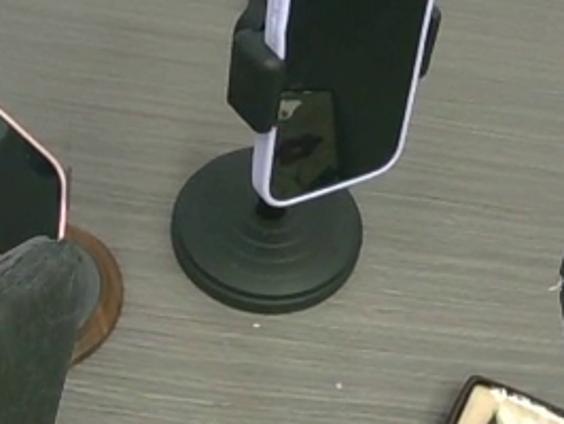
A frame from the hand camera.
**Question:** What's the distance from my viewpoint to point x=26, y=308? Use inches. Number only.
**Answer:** 4.9

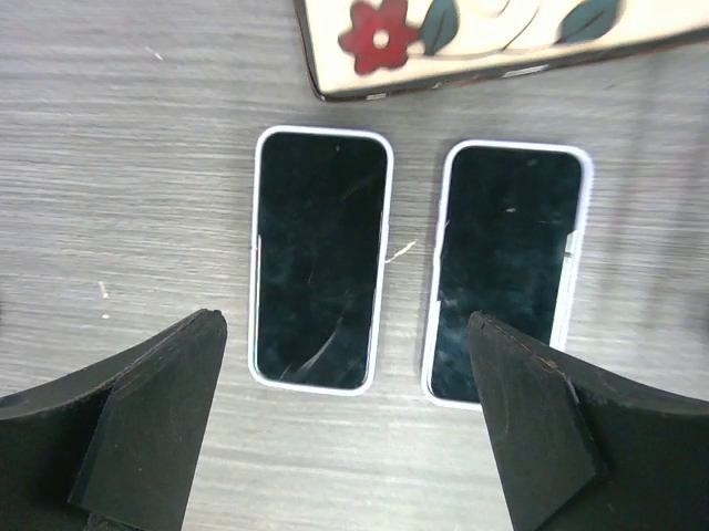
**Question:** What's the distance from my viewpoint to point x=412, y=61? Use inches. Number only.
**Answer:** 8.5

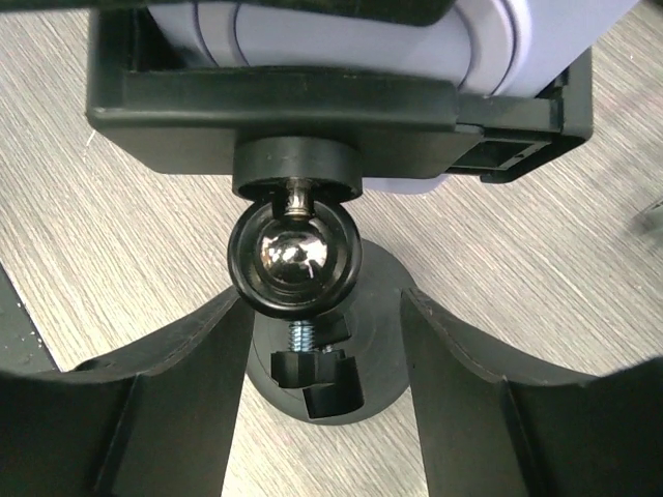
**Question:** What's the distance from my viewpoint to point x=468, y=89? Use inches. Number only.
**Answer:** 2.9

